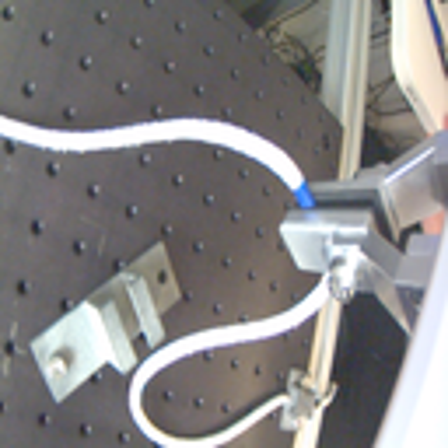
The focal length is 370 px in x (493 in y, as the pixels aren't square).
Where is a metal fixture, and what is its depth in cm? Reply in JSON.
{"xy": [103, 330], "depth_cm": 17.7}
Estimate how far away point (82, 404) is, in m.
0.19
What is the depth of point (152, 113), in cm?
22.6
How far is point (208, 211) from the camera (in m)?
0.25
